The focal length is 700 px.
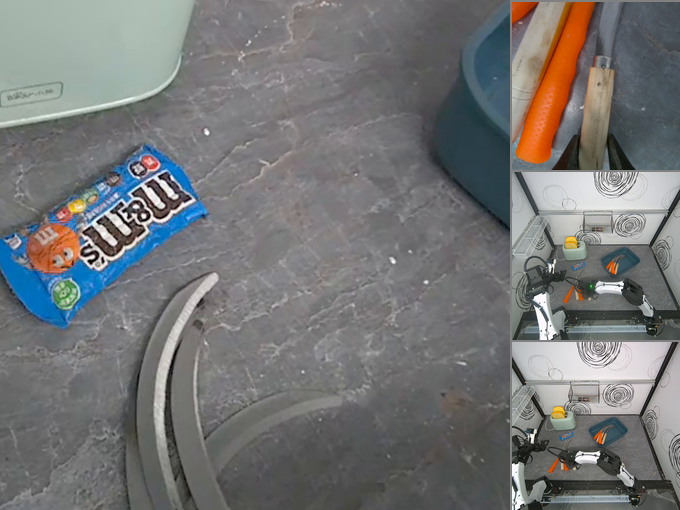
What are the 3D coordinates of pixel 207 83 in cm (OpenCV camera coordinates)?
(-3.7, -11.4, 49.4)

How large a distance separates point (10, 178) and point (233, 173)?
0.145 meters

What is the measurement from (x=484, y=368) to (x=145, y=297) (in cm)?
20.5

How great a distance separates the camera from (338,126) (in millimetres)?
509

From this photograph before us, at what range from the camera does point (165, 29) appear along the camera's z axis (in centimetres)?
40.7

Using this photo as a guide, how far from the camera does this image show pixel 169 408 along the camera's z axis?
37.9cm

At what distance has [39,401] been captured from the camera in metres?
0.357

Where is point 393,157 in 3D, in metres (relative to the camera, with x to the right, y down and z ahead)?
(0.090, -0.064, 0.512)

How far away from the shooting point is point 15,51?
0.360 metres

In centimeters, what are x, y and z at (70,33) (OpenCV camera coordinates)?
(-10.2, -11.4, 36.6)

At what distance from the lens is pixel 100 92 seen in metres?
0.420

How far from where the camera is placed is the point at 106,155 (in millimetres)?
440

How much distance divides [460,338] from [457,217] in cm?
8.4

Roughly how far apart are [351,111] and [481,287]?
5.56 inches

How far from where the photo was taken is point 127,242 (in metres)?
0.399

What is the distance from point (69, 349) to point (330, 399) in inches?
5.82

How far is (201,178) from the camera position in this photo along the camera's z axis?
1.491 ft

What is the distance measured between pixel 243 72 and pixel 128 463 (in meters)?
0.274
